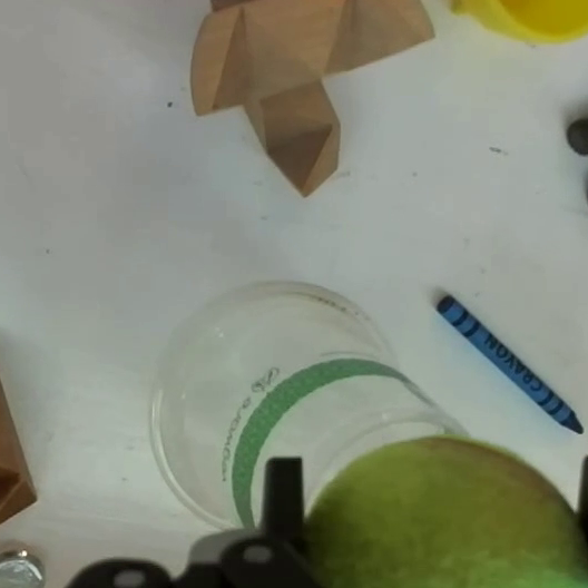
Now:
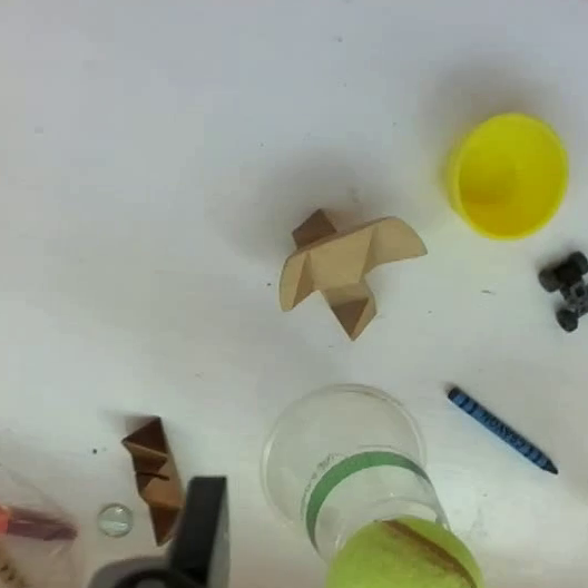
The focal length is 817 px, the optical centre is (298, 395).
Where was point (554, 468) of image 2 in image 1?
[577, 424]
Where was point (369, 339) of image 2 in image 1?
[325, 207]
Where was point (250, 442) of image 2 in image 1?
[132, 374]
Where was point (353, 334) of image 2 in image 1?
[304, 190]
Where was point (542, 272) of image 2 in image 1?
[574, 124]
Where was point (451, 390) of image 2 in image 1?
[442, 300]
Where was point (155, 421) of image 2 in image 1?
out of view
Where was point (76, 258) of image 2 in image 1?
out of view
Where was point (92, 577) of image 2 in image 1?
out of view
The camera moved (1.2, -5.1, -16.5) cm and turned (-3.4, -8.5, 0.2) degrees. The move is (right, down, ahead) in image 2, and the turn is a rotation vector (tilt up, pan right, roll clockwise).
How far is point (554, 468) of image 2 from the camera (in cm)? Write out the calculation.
Same point in image 1: (577, 424)
Lens distortion: small
Without the rotation = (577, 424) rotated by (3.4, 8.5, -0.2) degrees = (721, 374)
Disparity in x = 721 - 554 = 167 px
Pixels from centre = 721 - 298 = 423 px
Depth = (focal length · move right - pixels from centre · move ahead) / disparity = (817 · 1.2 - 423 · (-16.5)) / 167 = (980.4 - (-6979.5)) / 167 = 7959.9 / 167 = 47.7 cm
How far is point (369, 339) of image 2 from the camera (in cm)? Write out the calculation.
Same point in image 1: (325, 207)
Lens distortion: small
Without the rotation = (325, 207) rotated by (3.4, 8.5, -0.2) degrees = (449, 151)
Disparity in y = 151 - 339 = -188 px
Pixels from centre = 151 - 395 = -244 px
Depth = (focal length · move down - pixels from centre · move ahead) / disparity = (817 · (-5.1) - (-244) · (-16.5)) / (-188) = (-4166.7 - 4026) / (-188) = -8192.7 / (-188) = 43.6 cm
